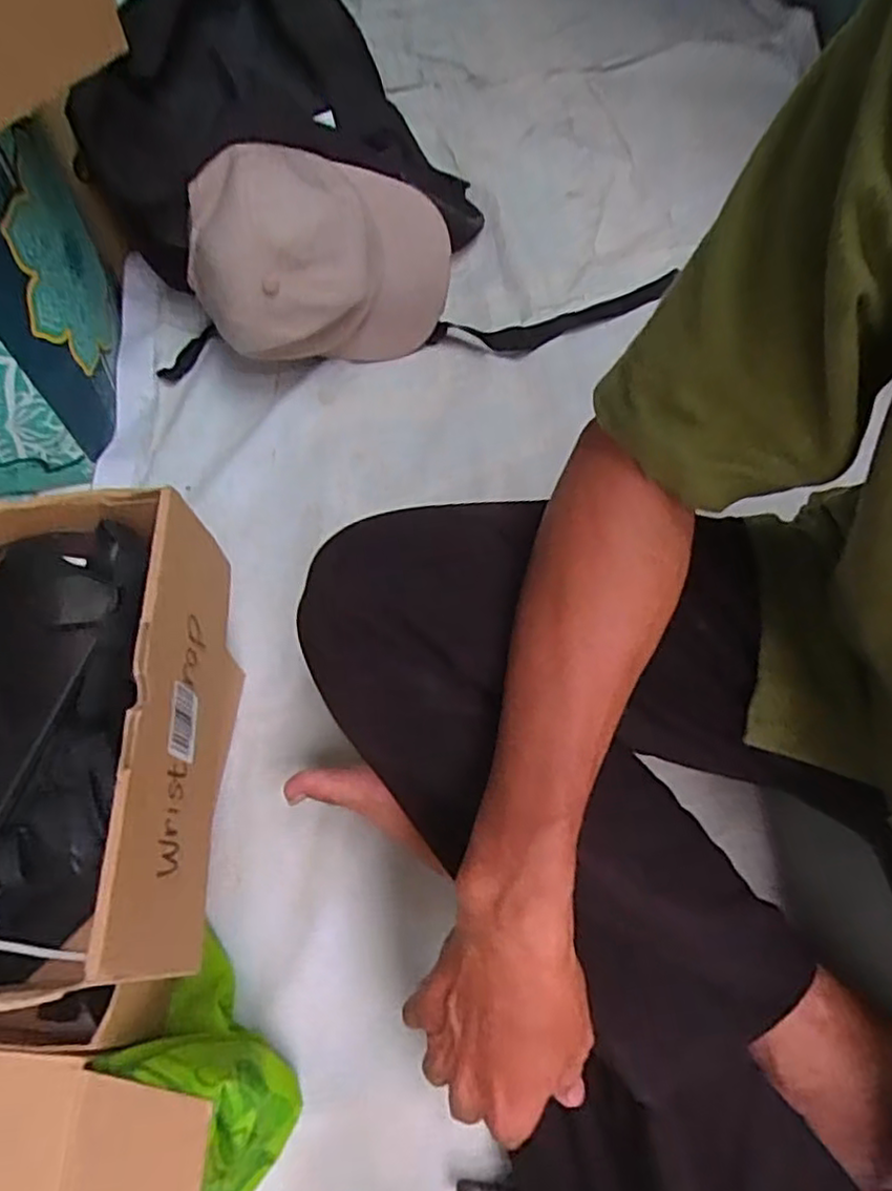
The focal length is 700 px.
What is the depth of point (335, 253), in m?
0.624
